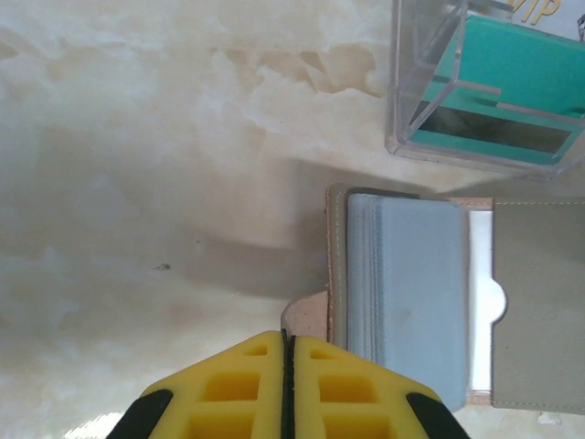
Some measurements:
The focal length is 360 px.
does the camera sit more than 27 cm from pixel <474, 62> Nope
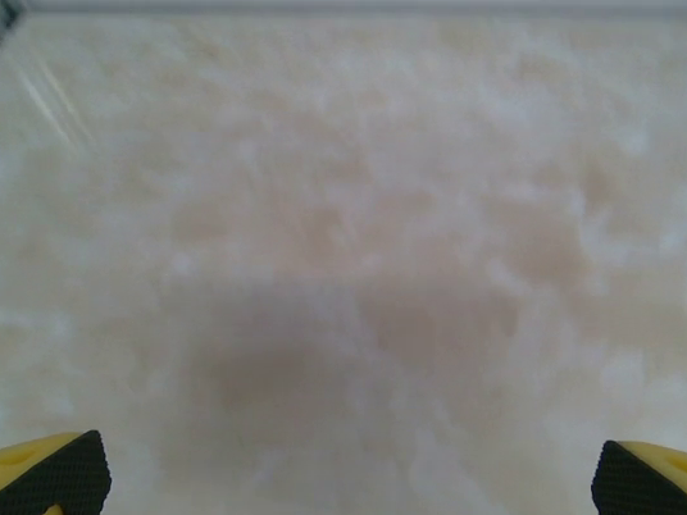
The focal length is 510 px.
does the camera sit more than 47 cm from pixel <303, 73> Nope
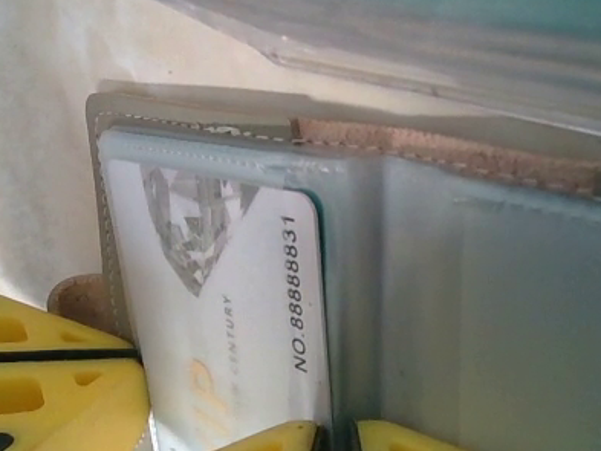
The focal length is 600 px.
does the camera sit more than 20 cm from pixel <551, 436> Nope
